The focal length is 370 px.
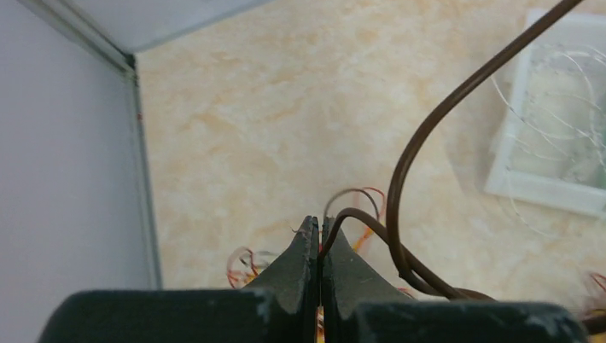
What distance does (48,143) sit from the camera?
0.423 meters

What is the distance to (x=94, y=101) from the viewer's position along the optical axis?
524 millimetres

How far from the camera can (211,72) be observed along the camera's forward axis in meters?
0.526

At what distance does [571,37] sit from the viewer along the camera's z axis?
35.3 cm

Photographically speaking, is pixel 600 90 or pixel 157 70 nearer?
pixel 600 90

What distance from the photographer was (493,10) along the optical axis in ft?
1.471

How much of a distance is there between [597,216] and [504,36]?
0.234 m

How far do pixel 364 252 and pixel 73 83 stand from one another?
43.4cm

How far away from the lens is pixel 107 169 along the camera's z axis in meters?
0.501

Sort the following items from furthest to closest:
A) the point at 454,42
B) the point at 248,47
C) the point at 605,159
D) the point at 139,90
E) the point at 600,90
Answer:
the point at 139,90 → the point at 248,47 → the point at 454,42 → the point at 600,90 → the point at 605,159

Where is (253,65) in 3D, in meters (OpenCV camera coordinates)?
(-0.067, -0.145, 0.512)

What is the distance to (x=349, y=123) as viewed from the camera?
449 millimetres

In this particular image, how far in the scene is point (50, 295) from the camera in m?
0.362

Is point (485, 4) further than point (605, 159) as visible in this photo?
Yes

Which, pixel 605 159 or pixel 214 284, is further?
pixel 214 284

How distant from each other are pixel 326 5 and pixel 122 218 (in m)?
0.398

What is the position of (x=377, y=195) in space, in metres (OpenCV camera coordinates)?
(0.085, 0.028, 0.413)

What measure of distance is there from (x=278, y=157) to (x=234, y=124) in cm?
8.1

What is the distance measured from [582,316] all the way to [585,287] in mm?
28

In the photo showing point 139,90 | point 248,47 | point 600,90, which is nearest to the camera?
point 600,90

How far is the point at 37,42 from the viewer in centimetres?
46.4

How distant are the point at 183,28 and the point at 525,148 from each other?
497 mm

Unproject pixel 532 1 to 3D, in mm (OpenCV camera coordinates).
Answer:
(282, -210, 440)
